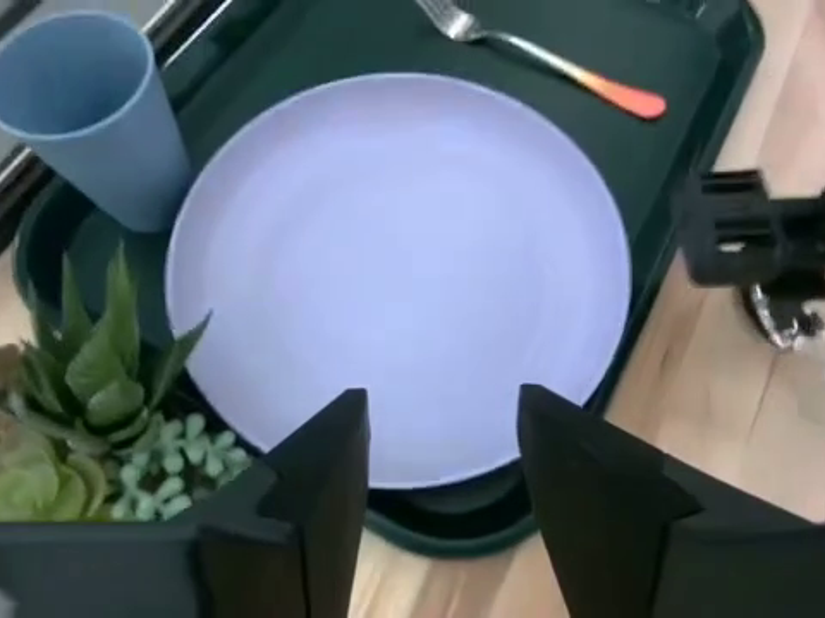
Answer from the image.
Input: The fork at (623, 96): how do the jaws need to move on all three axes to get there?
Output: 15.1 cm right; 6.7 cm up; 31.9 cm forward
